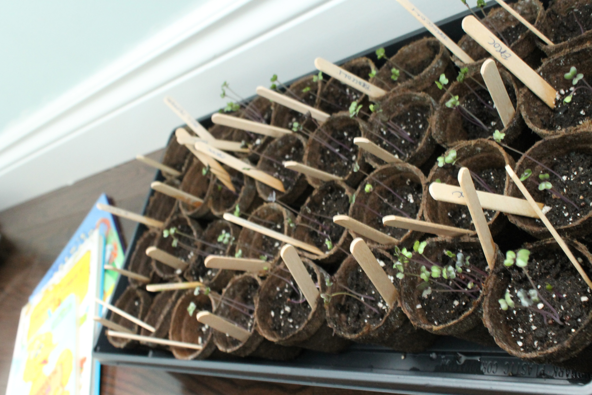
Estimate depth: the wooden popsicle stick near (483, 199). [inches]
15.7 in
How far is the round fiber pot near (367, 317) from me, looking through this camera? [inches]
20.0 in
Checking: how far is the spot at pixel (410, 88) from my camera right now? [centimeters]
57.1 cm
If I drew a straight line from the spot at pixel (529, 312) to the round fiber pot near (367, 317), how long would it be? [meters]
0.140 m
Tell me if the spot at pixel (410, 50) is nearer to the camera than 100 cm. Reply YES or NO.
YES
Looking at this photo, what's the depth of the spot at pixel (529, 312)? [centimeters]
41.9 cm
